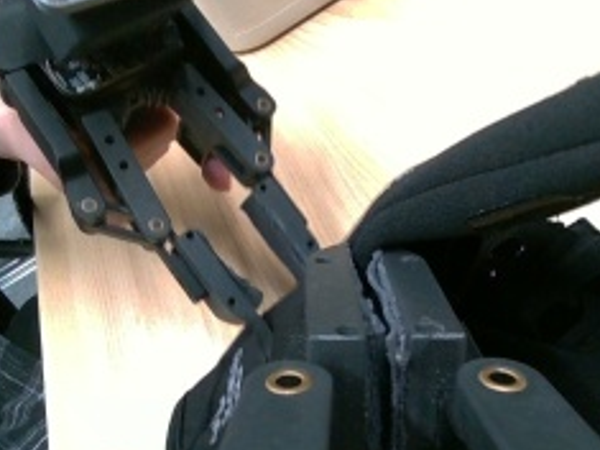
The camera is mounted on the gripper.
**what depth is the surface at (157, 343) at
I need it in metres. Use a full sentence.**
The distance between the lens and the surface at (157, 343) is 0.246 metres.

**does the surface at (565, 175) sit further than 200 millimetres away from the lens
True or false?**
false

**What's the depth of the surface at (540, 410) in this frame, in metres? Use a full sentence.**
The depth of the surface at (540, 410) is 0.062 metres.

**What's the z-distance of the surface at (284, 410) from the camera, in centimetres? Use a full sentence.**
In this image, the depth of the surface at (284, 410) is roughly 6.3 centimetres.

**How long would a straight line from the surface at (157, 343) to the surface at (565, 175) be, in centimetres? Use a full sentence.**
From the surface at (157, 343) to the surface at (565, 175) it is 20.3 centimetres.

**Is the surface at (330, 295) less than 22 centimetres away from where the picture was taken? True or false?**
true

